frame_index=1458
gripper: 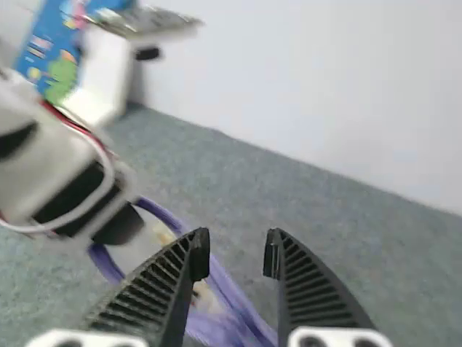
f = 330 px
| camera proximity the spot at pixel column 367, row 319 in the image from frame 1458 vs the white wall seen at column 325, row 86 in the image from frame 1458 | the spot at pixel column 367, row 319 in the image from frame 1458 |
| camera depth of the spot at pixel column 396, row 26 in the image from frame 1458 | 389 mm |
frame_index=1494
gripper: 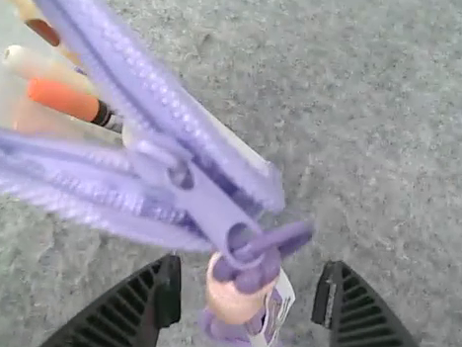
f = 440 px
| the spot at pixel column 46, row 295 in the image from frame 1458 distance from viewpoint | 345 mm |
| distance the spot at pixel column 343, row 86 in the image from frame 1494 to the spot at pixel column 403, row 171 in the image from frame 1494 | 69 mm |
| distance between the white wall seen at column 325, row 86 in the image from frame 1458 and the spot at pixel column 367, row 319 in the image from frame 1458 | 438 mm |
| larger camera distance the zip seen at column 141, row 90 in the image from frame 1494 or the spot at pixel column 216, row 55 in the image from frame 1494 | the spot at pixel column 216, row 55 in the image from frame 1494 |
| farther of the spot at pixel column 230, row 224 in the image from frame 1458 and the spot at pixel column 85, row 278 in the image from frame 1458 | the spot at pixel column 230, row 224 in the image from frame 1458 |
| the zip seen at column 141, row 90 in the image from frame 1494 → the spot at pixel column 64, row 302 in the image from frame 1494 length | 178 mm |
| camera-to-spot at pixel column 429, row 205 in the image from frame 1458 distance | 481 mm |
